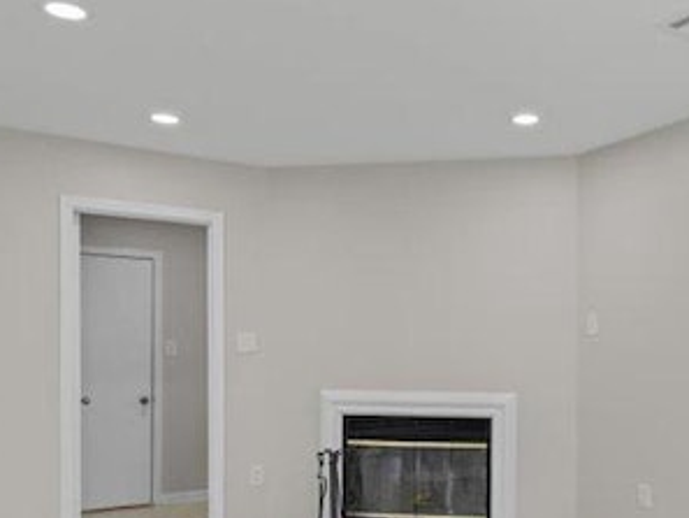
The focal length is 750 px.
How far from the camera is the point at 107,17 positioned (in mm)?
3240

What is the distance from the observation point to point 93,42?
11.5ft

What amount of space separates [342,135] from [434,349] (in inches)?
56.6

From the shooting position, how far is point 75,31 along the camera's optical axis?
3.39m

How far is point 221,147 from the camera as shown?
16.2 ft

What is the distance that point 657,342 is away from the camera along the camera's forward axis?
3.95m

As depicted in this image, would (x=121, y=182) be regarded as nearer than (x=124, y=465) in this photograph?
Yes

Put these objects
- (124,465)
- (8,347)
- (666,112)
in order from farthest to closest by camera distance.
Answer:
(124,465) > (8,347) > (666,112)

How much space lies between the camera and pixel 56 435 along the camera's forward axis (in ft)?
15.1

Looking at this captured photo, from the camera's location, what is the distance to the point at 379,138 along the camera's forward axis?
457 centimetres

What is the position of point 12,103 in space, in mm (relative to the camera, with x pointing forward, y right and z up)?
(4302, -1612, 741)

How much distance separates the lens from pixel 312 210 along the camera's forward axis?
17.2 feet

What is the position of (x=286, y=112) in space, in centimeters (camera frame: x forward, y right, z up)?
(421, -27, 75)

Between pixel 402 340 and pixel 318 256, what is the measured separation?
2.64ft

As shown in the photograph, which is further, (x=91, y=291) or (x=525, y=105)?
(x=91, y=291)

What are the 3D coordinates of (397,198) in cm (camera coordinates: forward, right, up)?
(508, 38, 38)

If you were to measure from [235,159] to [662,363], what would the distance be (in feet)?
9.78

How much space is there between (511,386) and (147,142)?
2660mm

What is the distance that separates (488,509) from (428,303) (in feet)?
4.59

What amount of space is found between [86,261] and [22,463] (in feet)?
8.07

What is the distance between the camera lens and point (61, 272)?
4.74 meters

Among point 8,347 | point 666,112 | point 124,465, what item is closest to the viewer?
point 666,112
